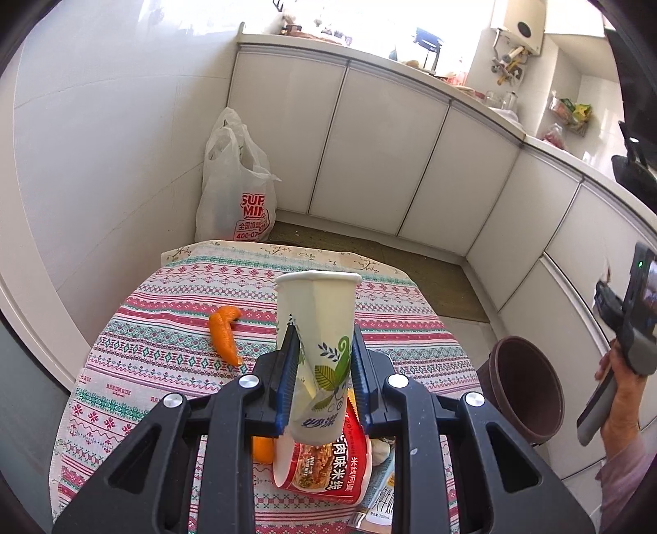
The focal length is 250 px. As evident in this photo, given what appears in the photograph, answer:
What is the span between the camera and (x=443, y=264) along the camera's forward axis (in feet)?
3.798

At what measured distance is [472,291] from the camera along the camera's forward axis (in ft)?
3.465

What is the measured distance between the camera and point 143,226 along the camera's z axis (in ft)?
1.612

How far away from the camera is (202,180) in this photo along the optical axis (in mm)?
761

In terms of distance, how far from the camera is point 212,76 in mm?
542

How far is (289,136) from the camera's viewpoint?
2.664 ft

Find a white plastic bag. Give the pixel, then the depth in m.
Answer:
[236,196], 0.743 m

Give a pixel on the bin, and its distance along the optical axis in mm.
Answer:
(524,386), 434 mm

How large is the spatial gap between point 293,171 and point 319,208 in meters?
0.190

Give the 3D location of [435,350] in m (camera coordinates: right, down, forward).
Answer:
(0.196, 0.137, 0.398)

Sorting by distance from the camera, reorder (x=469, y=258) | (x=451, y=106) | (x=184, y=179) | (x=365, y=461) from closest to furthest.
1. (x=365, y=461)
2. (x=184, y=179)
3. (x=451, y=106)
4. (x=469, y=258)

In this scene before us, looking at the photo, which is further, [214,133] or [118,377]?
[214,133]

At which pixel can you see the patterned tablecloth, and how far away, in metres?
[164, 341], 0.292 metres

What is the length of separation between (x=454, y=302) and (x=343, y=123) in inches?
32.47

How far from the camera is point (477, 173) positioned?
2.817ft

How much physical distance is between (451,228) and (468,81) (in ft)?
3.125

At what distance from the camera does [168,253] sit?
1.502 ft

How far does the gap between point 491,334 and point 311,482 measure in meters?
0.996

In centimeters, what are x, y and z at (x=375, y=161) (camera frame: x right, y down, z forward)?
(19.2, -41.1, 87.0)

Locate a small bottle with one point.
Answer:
(382, 505)

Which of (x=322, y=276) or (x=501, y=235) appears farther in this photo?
(x=501, y=235)
